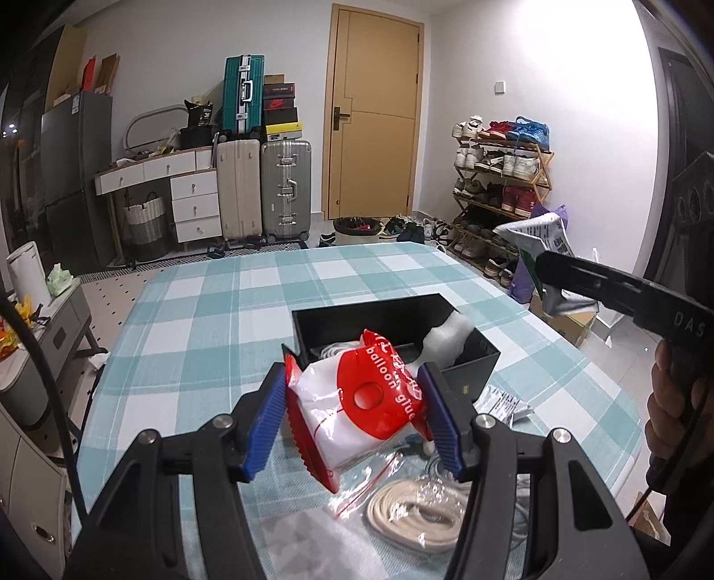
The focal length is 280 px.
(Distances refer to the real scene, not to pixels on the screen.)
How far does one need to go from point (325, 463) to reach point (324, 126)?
2454mm

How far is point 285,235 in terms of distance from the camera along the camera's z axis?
1.901m

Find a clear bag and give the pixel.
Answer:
[415,513]

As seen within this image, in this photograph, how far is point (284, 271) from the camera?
522 mm

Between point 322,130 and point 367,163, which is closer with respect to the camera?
point 322,130

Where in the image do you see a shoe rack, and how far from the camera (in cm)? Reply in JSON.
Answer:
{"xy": [500, 188], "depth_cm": 146.6}

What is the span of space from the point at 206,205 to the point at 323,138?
3.746 feet

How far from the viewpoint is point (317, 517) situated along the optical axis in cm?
15.7

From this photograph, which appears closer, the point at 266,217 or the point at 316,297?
the point at 316,297

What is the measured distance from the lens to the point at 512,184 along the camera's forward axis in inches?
51.97

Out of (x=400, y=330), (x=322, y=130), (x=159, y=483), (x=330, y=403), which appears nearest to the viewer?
(x=159, y=483)

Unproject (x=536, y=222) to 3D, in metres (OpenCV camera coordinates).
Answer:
(0.121, -0.049, 0.149)

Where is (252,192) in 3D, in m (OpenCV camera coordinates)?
(-0.698, -0.714, 1.681)

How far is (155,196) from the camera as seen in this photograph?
163.3 centimetres

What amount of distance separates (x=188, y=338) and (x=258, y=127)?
5.779ft

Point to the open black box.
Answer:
(473, 357)

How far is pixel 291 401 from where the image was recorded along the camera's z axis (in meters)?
0.105

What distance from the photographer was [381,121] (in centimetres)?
213.2

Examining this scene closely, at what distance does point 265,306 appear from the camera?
41.1 cm

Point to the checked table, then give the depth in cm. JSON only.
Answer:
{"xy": [201, 321], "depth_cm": 36.1}

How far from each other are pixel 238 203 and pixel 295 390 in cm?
188.6
